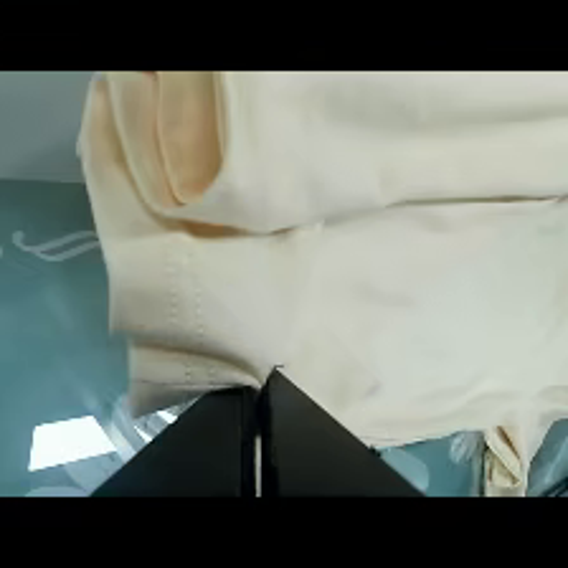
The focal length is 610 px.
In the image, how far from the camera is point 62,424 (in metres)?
0.20

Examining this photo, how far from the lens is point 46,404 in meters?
0.19

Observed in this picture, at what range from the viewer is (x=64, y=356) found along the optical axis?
19.0 cm

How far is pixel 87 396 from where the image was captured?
0.20 meters

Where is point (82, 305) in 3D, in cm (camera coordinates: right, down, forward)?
(-5.6, 0.4, 18.7)

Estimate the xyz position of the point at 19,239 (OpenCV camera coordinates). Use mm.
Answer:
(-68, -15, 168)

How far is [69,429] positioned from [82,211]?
0.241 feet

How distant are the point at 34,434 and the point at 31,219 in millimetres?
70

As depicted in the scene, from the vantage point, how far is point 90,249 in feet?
0.60

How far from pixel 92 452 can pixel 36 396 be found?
0.03 meters

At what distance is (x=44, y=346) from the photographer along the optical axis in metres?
0.18

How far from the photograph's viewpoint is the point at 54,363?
0.19 m

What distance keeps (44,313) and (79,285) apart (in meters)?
0.01

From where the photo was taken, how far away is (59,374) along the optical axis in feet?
0.63

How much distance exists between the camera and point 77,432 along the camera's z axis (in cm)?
20.2

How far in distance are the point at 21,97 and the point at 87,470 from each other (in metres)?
0.12

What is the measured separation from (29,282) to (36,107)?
0.05m

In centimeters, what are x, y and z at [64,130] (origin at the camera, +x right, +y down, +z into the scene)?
(-5.4, -4.4, 16.5)
